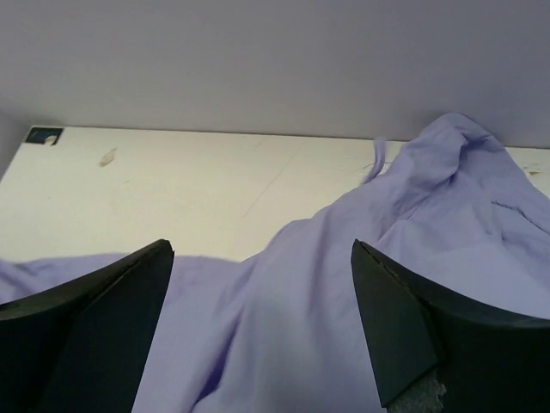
From the camera's point of view, is pixel <69, 27> more than 60 centimeters away?
No.
From the camera's point of view, is pixel <228, 274> more than 67 centimeters away?
No.
From the camera's point of view, is pixel <431, 144> more than 11 centimeters away?
Yes.
From the camera's point of view, is pixel <121, 292> more than 16 centimeters away?
No.
From the camera's point of view, is pixel <76, 128> more than 80 centimeters away?
No.
From the camera's point of view, is pixel <79, 331> more than 4 centimeters away?
Yes.
